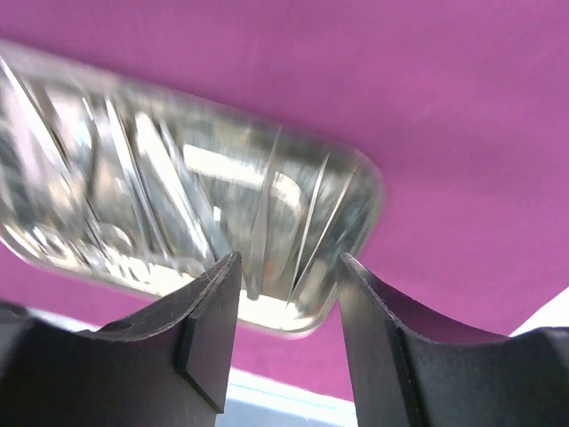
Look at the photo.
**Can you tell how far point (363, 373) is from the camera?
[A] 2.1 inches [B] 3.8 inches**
[B]

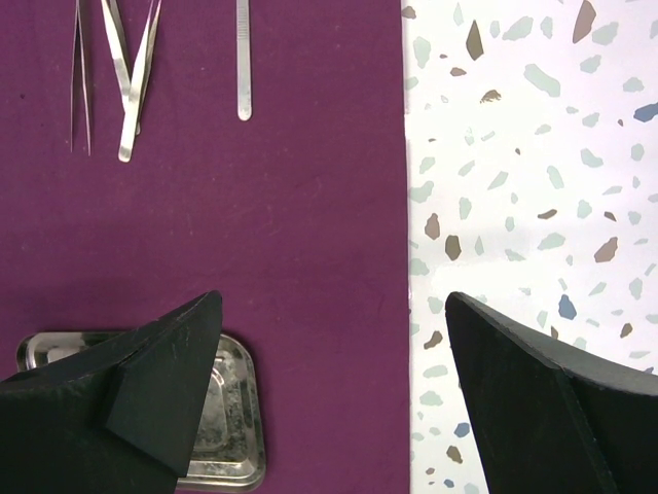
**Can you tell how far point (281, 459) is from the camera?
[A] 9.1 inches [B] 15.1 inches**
[B]

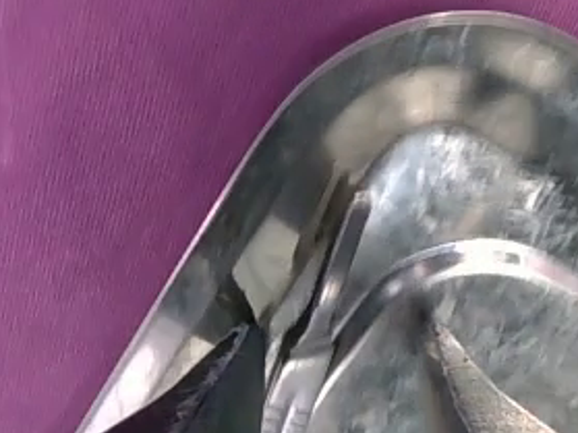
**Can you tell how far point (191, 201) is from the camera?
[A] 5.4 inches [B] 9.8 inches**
[A]

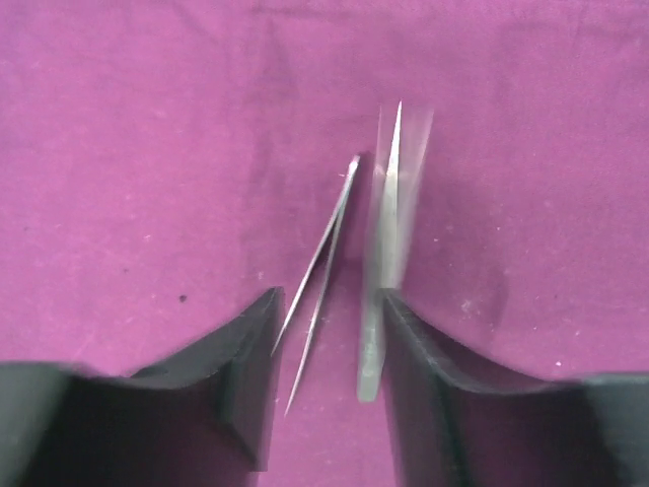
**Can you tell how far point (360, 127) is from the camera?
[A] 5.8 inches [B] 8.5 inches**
[A]

